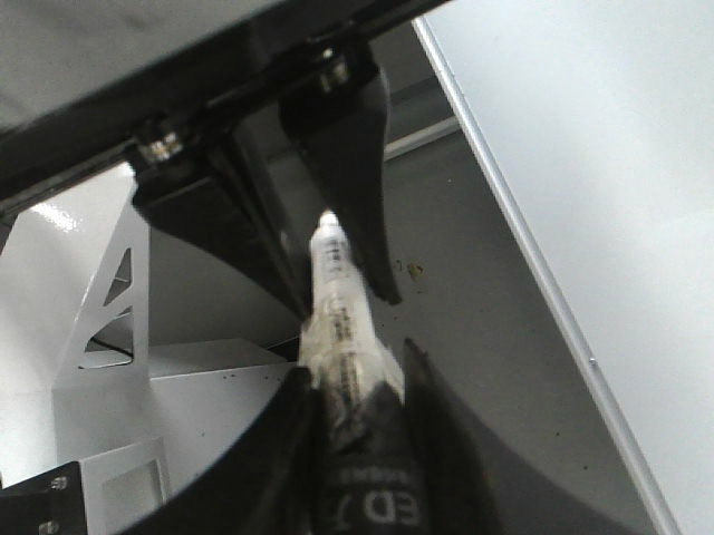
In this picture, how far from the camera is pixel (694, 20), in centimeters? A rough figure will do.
About 29 centimeters.
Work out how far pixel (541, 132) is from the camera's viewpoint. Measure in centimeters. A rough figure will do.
Depth: 41 centimeters.
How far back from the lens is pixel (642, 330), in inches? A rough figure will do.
The depth is 14 inches.
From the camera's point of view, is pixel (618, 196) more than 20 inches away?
No
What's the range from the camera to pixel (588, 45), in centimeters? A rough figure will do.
36 centimeters, roughly.
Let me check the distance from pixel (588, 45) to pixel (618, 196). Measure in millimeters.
Around 100 millimeters.
